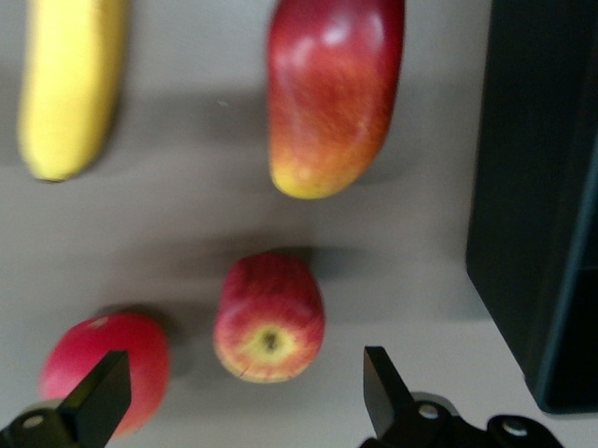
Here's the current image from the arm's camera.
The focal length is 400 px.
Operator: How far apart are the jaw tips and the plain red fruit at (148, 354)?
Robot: About 121 mm
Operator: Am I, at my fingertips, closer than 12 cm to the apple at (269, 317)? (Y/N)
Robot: Y
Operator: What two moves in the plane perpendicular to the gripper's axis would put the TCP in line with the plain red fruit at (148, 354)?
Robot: 71 mm left, 42 mm down
